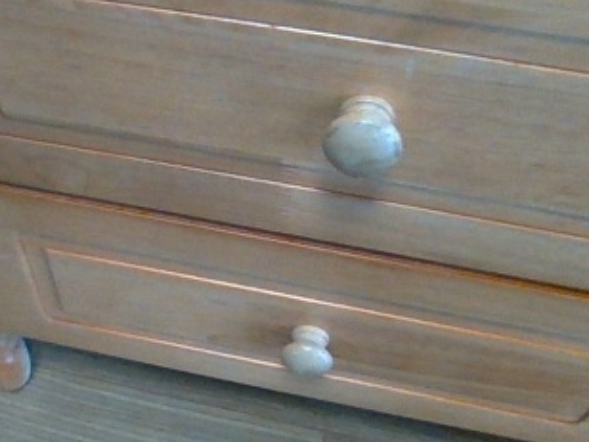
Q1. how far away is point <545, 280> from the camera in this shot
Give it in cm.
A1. 31.6 centimetres

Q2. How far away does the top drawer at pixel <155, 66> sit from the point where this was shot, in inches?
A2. 10.1 inches

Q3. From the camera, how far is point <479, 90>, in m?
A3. 0.246 metres

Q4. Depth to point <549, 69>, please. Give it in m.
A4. 0.238 metres

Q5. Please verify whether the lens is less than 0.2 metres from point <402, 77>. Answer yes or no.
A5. No

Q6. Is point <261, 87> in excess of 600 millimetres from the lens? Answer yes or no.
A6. No

